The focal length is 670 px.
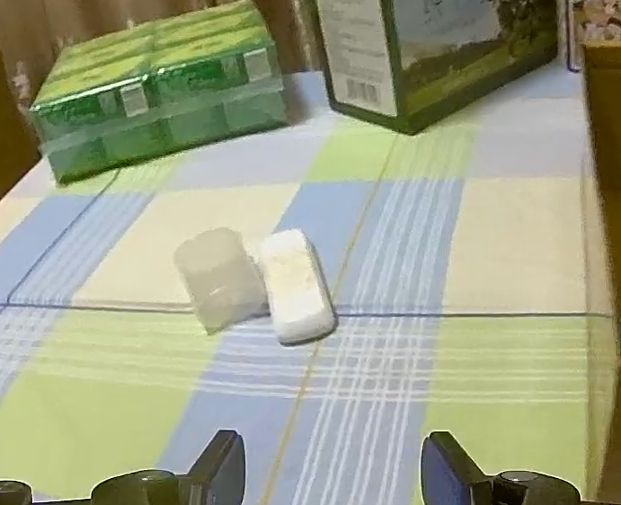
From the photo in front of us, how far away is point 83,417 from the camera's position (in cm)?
41.1

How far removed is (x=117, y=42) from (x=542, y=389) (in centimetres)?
66.7

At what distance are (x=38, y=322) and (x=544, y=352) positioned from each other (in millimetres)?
380

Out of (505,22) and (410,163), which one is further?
(505,22)

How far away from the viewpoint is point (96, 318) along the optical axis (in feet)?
1.637

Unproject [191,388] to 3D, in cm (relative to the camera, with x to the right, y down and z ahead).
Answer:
(-7.5, 8.6, 41.7)

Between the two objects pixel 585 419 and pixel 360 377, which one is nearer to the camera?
pixel 585 419

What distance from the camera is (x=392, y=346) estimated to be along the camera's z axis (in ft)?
1.360

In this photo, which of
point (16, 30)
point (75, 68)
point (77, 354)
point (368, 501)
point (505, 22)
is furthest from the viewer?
point (16, 30)

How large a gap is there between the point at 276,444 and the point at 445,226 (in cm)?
22.8

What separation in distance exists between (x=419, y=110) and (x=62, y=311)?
0.377 m

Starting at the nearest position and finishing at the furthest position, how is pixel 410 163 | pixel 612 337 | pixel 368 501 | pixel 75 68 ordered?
pixel 612 337
pixel 368 501
pixel 410 163
pixel 75 68

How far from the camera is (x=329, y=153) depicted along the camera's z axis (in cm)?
64.5

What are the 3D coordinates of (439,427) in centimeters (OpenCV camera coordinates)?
(7.0, 9.5, 35.4)

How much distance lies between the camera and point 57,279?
555mm

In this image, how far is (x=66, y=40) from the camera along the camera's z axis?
1.743 meters

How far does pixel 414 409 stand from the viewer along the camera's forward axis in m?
0.369

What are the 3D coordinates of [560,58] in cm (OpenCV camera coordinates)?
(29.9, -23.6, 75.1)

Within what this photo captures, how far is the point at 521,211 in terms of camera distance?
509 mm

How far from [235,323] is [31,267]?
0.237 meters

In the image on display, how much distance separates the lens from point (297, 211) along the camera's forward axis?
0.567 metres

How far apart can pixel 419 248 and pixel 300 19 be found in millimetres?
1210

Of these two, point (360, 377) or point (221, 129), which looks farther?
point (221, 129)
